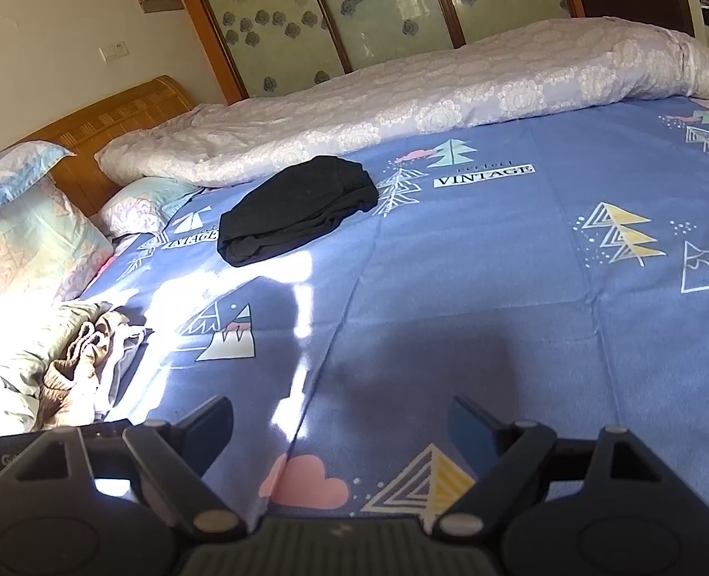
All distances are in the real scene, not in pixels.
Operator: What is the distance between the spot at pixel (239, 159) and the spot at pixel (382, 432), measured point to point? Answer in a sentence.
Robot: The spot at pixel (239, 159) and the spot at pixel (382, 432) sit about 92.8 cm from each other.
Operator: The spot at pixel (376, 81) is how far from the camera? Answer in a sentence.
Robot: Looking through the camera, the spot at pixel (376, 81) is about 125.3 cm away.
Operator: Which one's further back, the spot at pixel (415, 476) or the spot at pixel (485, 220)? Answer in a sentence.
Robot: Out of the spot at pixel (415, 476) and the spot at pixel (485, 220), the one further from the camera is the spot at pixel (485, 220).
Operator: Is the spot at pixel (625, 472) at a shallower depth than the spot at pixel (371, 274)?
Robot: yes
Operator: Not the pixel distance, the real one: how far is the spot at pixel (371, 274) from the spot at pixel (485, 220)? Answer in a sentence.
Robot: Between the spot at pixel (371, 274) and the spot at pixel (485, 220), the distance is 16.2 cm.
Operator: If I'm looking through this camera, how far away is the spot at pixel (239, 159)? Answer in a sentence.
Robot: From where the picture was taken, the spot at pixel (239, 159) is about 103.6 cm away.
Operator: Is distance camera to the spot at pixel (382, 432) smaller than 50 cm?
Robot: yes
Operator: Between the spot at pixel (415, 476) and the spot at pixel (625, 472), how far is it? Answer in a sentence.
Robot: The 3D distance between the spot at pixel (625, 472) and the spot at pixel (415, 476) comes to 20.6 cm.
